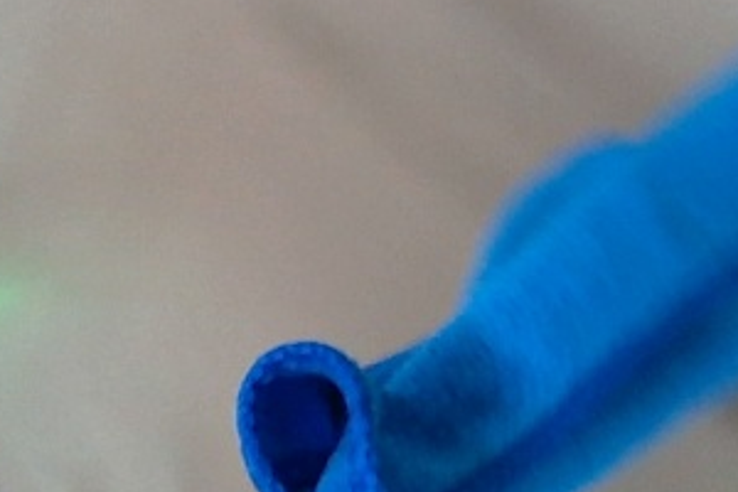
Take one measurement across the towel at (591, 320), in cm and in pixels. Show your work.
Actual size ≈ 6.7 cm
Endpoints: (514, 200), (661, 430)
Size in the image = √((661 - 514)² + (430 - 200)²) = 273 px
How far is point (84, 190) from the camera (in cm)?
80.4
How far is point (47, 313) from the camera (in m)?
0.841
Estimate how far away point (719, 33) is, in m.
0.500
